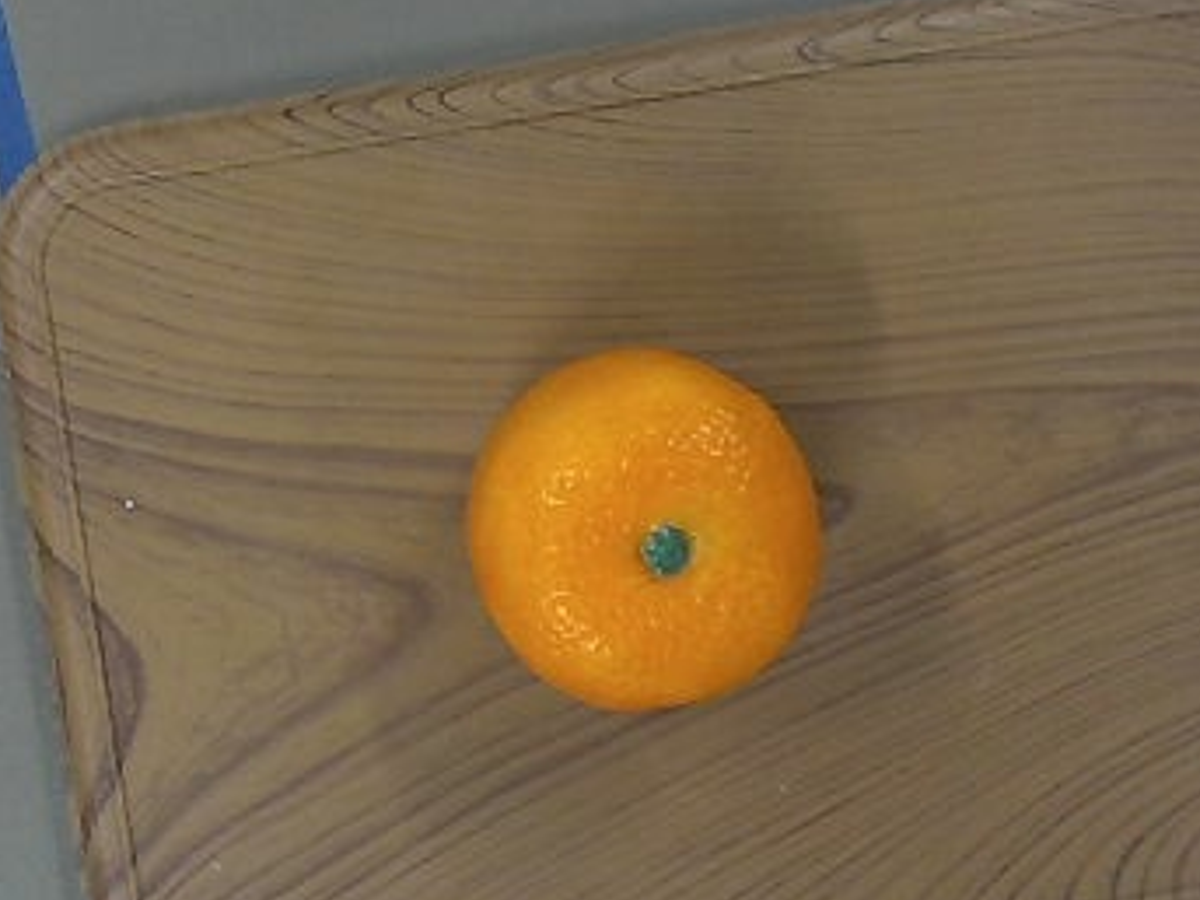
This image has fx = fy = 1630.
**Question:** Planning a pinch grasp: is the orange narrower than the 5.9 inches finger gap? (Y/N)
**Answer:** Y.

